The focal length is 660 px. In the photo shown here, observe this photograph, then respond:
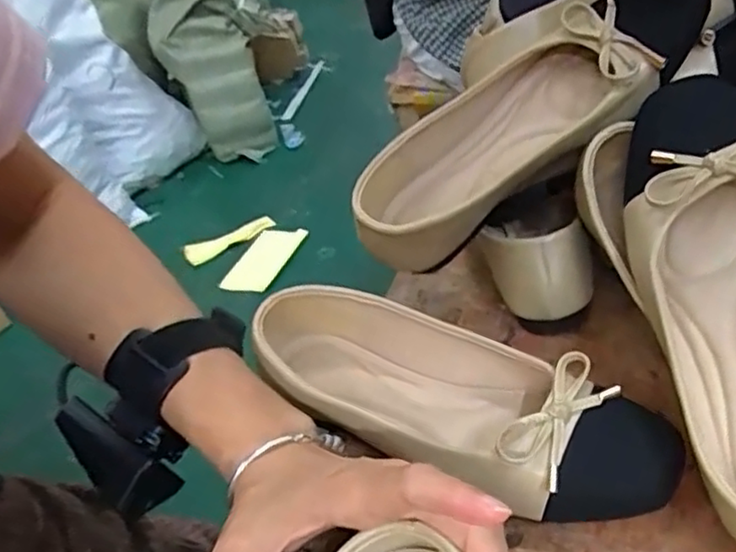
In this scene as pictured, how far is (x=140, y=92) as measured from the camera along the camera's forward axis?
2.156m

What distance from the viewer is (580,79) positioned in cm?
40.0

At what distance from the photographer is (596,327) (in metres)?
0.409

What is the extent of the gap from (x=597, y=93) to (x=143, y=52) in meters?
2.289

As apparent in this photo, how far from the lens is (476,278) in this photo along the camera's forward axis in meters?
0.474

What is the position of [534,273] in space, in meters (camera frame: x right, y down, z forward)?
(0.103, -0.001, 0.389)

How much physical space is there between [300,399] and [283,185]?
191.9 centimetres

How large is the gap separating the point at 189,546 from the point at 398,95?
97.3cm

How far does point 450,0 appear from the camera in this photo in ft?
3.513

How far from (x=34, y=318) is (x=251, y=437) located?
0.138m

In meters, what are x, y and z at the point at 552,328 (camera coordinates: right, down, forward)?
(0.122, 0.034, 0.412)

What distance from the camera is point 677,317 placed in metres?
0.305

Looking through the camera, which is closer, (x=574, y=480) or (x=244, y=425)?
(x=574, y=480)

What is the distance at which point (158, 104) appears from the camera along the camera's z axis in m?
2.222

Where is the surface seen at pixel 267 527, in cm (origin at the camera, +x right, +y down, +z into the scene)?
(-3.7, 10.1, 26.9)

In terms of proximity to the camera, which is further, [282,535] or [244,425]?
[244,425]

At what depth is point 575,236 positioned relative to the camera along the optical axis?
39.2 cm

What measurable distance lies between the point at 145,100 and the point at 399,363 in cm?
196.2

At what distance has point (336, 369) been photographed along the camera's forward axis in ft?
1.331

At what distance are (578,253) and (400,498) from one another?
221 millimetres
